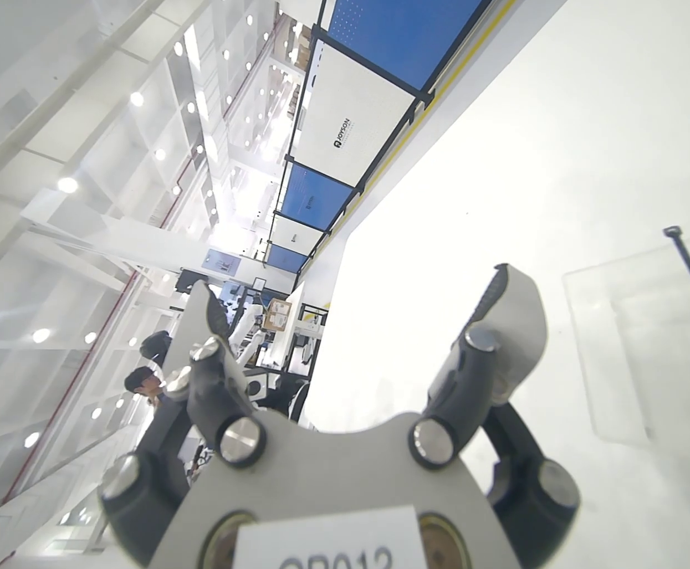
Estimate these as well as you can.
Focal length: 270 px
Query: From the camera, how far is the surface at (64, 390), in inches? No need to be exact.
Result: 227 in, roughly.
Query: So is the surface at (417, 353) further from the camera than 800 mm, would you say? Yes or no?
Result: No.
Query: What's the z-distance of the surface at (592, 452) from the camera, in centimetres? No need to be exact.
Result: 16 cm or so.
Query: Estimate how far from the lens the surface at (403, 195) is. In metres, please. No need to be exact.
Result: It's about 0.54 m away.
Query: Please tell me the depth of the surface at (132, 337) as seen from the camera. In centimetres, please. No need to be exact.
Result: The surface at (132, 337) sits about 641 cm away.
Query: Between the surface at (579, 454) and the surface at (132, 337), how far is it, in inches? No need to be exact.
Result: It comes to 332 in.
